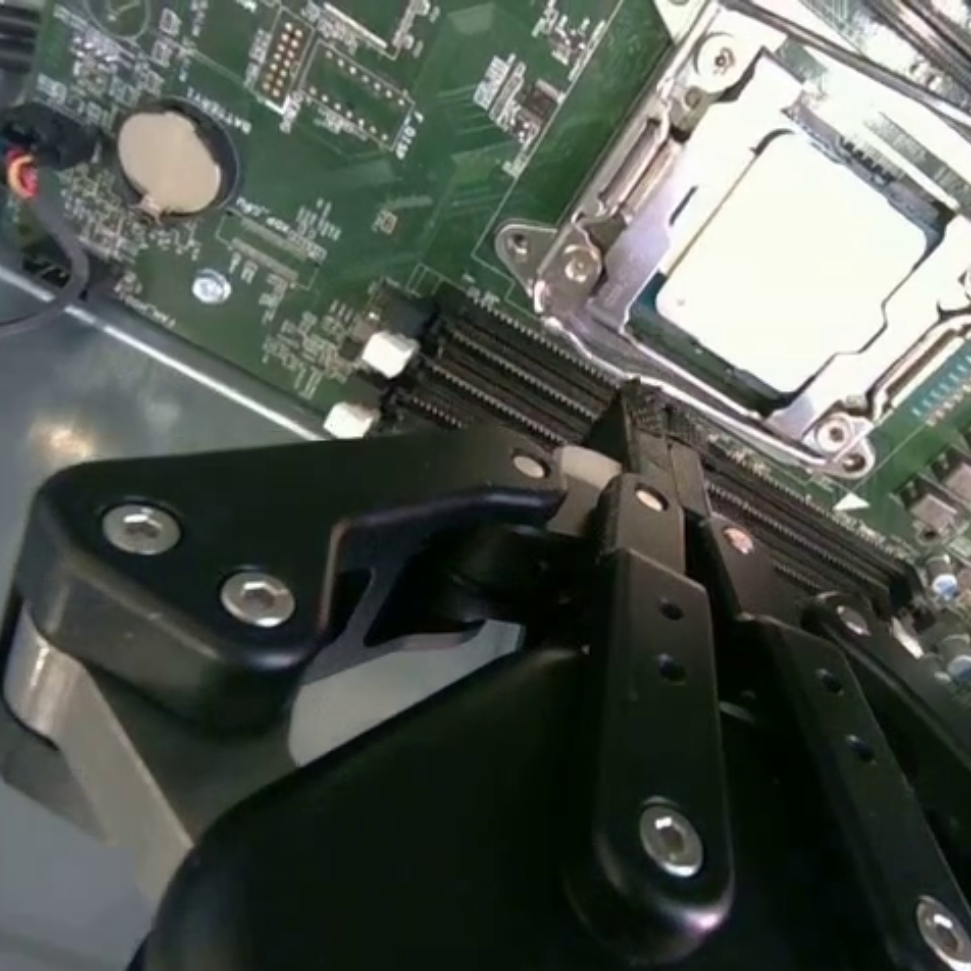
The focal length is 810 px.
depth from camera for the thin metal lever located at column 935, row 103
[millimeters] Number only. 147
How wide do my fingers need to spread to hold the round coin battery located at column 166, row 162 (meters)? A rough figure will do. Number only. 0.02
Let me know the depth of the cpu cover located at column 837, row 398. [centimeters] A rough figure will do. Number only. 18
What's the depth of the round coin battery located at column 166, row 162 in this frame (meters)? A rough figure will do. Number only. 0.16
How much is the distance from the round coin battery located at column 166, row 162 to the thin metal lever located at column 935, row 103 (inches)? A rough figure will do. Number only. 6
